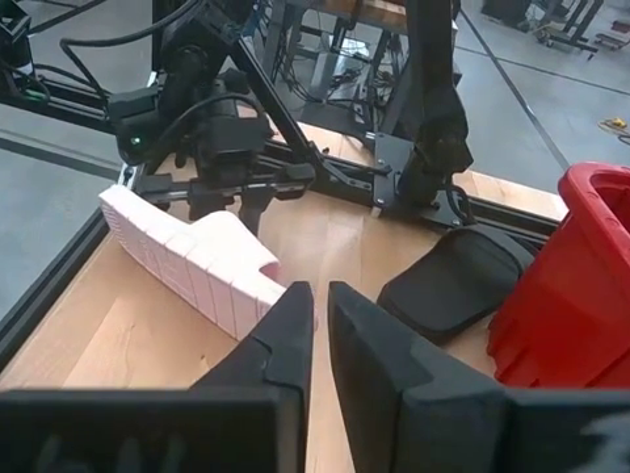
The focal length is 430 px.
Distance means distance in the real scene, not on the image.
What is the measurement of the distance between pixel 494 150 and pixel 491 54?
2.18m

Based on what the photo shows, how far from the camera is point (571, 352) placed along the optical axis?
344 millimetres

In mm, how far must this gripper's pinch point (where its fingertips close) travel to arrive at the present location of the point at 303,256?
391

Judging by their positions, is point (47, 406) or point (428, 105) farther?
point (428, 105)

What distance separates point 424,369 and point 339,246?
46.5 centimetres

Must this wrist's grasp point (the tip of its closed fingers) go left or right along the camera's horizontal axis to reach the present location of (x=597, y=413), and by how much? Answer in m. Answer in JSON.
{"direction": "right", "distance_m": 0.021}

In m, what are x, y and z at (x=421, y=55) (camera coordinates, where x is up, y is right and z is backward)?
(0.198, 0.116, -0.474)

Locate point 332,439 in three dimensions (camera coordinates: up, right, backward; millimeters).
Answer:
(-164, 14, -347)

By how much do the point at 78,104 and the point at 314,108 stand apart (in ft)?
6.01

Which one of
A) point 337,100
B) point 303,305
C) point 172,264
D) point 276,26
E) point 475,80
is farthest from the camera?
point 475,80

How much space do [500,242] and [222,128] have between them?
0.35m

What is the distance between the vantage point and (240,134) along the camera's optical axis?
0.39 m

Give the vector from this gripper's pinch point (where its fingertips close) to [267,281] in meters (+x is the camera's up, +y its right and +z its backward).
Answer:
(-0.014, -0.037, -0.196)

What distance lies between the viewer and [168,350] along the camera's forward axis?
369mm

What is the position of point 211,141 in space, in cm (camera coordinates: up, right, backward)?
(8.7, -9.5, -38.2)

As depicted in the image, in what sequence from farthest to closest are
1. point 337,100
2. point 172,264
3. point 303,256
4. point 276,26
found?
point 337,100 → point 276,26 → point 303,256 → point 172,264

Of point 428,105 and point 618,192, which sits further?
point 428,105

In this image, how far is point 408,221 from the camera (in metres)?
0.60

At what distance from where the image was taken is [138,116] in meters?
0.43

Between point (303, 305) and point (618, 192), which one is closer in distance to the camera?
point (303, 305)

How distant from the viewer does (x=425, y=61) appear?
1.567 feet

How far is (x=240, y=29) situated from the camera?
400 mm

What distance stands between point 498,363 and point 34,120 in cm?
237.1

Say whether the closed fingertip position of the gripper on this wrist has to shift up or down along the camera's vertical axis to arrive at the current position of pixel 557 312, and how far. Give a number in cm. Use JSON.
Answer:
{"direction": "down", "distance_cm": 4.5}

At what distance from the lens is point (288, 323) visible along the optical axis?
0.08 metres

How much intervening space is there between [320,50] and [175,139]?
2863mm

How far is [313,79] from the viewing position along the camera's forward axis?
103.44 inches
